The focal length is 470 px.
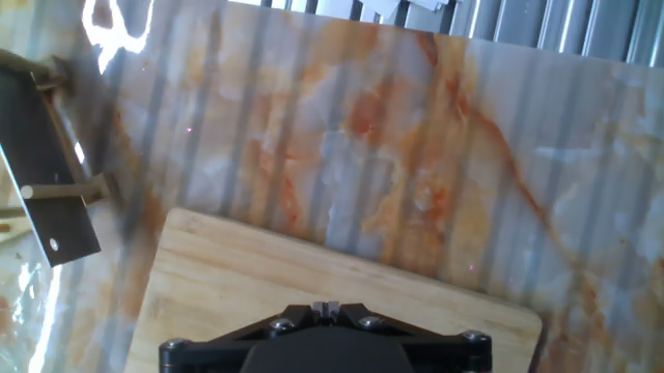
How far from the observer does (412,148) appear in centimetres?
41.7

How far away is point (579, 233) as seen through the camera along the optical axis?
414 millimetres

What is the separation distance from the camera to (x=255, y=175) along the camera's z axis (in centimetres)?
42.1

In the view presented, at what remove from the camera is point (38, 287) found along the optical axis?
16.89 inches

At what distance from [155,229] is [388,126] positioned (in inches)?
9.04

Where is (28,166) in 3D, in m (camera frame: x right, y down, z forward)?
(-0.227, -0.012, 0.349)

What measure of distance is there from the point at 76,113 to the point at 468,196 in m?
0.36

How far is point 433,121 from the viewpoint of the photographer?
416mm

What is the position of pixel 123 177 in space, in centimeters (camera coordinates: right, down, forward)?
(-19.1, -0.4, 42.5)

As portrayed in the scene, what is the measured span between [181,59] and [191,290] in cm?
20.5

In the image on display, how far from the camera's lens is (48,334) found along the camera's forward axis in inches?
16.92

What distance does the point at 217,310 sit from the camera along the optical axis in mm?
408

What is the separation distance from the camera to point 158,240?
0.42 m

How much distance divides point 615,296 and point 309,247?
273 millimetres

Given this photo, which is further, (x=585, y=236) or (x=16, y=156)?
(x=585, y=236)

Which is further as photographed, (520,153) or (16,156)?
(520,153)

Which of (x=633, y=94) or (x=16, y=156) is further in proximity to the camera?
(x=633, y=94)

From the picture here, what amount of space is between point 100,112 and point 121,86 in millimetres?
31

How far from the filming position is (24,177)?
338 millimetres

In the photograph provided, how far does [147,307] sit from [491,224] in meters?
0.31

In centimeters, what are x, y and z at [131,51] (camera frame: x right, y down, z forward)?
(-18.3, -11.7, 42.2)
